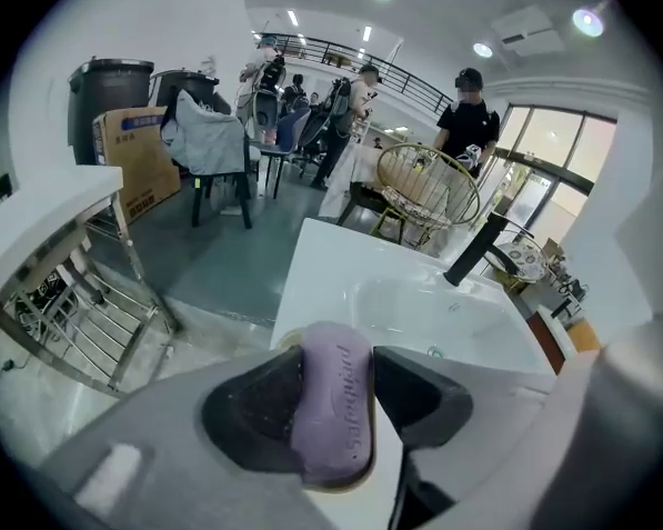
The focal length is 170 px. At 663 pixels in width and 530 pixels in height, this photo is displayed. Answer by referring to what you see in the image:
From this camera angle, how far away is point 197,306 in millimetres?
550

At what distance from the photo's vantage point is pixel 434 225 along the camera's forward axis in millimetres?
685

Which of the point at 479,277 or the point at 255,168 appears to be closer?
the point at 479,277

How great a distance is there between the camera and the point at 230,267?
0.734m

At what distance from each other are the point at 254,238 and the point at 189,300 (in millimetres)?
506

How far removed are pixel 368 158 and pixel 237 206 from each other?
3.175ft

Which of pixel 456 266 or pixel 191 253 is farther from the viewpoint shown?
pixel 191 253

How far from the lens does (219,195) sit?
117.3 cm

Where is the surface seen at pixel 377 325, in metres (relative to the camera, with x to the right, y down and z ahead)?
(0.091, 0.121, 0.320)

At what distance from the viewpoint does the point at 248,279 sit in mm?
723

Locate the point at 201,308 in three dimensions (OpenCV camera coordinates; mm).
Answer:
(-508, 169, 552)

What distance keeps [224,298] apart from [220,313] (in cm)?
7.2

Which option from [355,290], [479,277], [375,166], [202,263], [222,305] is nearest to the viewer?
[355,290]

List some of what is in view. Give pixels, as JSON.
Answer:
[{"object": "dish", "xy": [290, 339]}]

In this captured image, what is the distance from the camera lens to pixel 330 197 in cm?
88.7

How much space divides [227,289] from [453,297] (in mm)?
785

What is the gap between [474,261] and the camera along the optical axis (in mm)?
294

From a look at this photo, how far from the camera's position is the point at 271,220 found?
1135mm
